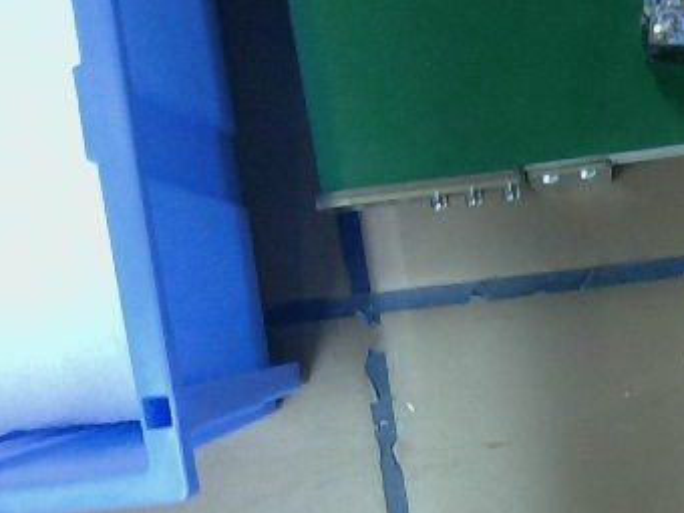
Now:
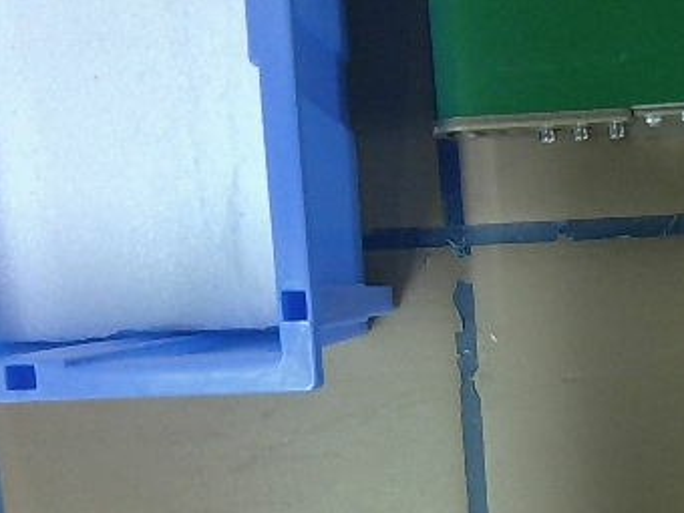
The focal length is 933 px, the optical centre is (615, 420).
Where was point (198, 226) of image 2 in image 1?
[86, 315]
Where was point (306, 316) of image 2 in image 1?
[171, 423]
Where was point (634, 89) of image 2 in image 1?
[528, 147]
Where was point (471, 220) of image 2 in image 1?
[378, 287]
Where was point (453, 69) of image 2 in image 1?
[331, 140]
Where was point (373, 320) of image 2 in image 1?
[281, 400]
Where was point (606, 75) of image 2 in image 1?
[494, 135]
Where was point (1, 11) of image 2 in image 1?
out of view
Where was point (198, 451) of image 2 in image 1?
out of view
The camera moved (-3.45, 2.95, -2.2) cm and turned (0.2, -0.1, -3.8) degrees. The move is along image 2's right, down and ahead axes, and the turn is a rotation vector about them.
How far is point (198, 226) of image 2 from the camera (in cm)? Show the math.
Match in image 1: (86, 315)
Lens distortion: small
Corrected for the turn = (86, 315) rotated by (-0.2, 0.1, 3.8) degrees = (96, 284)
Disparity in x = 96 - 198 = -102 px
Pixels from centre = 96 - 615 = -519 px
Depth = (focal length · move right - pixels from centre · move ahead) / disparity = (933 · (-3.45) - (-519) · (-2.2)) / (-102) = (-3218.85 - 1141.8) / (-102) = -4360.65 / (-102) = 42.8 cm
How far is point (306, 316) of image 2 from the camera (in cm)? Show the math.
Match in image 1: (171, 423)
Lens distortion: small
Corrected for the turn = (171, 423) rotated by (-0.2, 0.1, 3.8) degrees = (174, 397)
Disparity in x = 174 - 306 = -132 px
Pixels from centre = 174 - 615 = -441 px
Depth = (focal length · move right - pixels from centre · move ahead) / disparity = (933 · (-3.45) - (-441) · (-2.2)) / (-132) = (-3218.85 - 970.2) / (-132) = -4189.05 / (-132) = 31.7 cm
